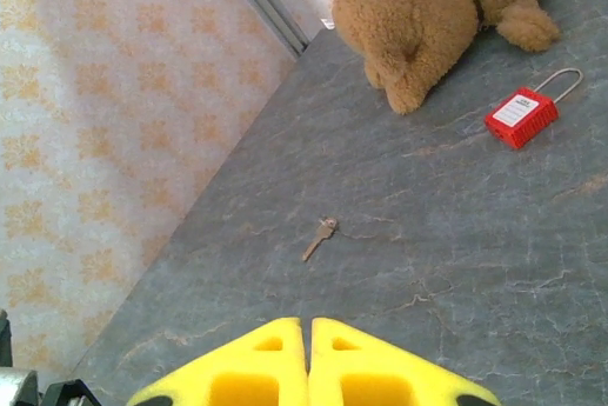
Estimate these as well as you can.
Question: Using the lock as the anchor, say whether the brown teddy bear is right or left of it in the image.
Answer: left

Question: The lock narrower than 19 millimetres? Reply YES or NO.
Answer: NO

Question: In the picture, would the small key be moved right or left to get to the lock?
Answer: right

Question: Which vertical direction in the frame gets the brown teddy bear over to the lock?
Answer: down

